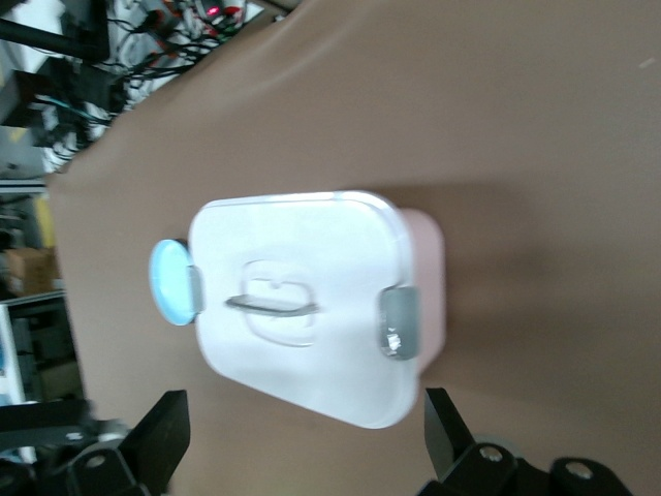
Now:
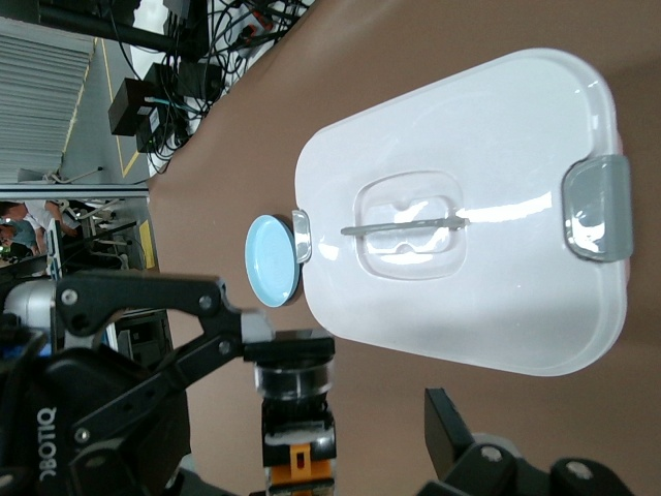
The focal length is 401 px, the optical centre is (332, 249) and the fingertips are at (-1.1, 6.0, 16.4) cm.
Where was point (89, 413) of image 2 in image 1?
out of view
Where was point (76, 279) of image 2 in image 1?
out of view
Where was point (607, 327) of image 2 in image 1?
[402, 403]
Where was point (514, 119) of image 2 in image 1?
[350, 245]
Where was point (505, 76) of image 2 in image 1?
[345, 211]
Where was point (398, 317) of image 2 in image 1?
[270, 370]
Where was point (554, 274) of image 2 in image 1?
[370, 361]
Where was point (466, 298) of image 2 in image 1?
[316, 365]
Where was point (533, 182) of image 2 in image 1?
[361, 294]
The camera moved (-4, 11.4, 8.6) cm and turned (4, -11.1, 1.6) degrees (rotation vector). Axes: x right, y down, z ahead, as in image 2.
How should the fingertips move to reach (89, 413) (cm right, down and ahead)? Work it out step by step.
In image 1: out of view, so can't triangulate
Depth ≈ 14.8 cm
Right of the camera = (x − centre x) × depth ÷ focal length = (89 − 332) × 14.8 ÷ 401 = -9.0 cm
Down from the camera = (y − centre y) × depth ÷ focal length = (413 − 249) × 14.8 ÷ 401 = 6.1 cm
Offset = (right, down, depth) − fingertips = (-9.0, 6.1, 14.8) − (-1.1, 6.0, 16.4) = (-7.9, 0.1, -1.6) cm
Between the fingers? no
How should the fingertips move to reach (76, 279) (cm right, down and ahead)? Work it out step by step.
In image 1: out of view, so can't triangulate
Depth ≈ 14.4 cm
Right of the camera = (x − centre x) × depth ÷ focal length = (76 − 332) × 14.4 ÷ 401 = -9.2 cm
Down from the camera = (y − centre y) × depth ÷ focal length = (279 − 249) × 14.4 ÷ 401 = 1.1 cm
Offset = (right, down, depth) − fingertips = (-9.2, 1.1, 14.4) − (-1.1, 6.0, 16.4) = (-8.1, -4.9, -2.0) cm
Between the fingers? no
